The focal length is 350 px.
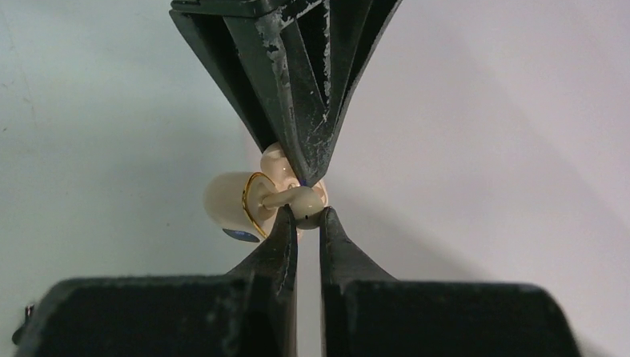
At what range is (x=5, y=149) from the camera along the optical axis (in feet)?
0.947

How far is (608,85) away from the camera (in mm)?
510

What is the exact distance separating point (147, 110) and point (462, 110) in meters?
0.480

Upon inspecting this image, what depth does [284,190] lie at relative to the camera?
0.155 m

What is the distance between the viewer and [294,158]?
0.453 feet

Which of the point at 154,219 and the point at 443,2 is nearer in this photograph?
the point at 154,219

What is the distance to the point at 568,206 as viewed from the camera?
1.781ft

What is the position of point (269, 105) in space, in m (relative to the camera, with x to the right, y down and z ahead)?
(-0.016, -0.025, 0.119)

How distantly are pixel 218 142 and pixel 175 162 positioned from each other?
0.124 metres

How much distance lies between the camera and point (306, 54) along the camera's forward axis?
117 mm

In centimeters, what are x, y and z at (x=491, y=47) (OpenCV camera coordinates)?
(28.1, -20.8, 54.4)

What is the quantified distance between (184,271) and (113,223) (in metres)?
0.135

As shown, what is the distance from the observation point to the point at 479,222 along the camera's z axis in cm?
58.1

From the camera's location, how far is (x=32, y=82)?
1.036ft

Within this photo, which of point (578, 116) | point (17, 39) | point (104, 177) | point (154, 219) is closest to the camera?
point (17, 39)

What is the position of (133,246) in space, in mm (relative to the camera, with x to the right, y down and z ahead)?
(-215, 81, 403)

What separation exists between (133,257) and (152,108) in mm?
197

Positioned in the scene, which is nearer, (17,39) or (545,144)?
(17,39)

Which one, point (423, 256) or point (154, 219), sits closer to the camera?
point (154, 219)

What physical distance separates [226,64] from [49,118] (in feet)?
0.972

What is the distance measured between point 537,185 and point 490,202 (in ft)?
0.246

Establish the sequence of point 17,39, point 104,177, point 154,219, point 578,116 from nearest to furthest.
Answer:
point 17,39
point 104,177
point 154,219
point 578,116

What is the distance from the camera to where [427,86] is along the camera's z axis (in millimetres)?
576
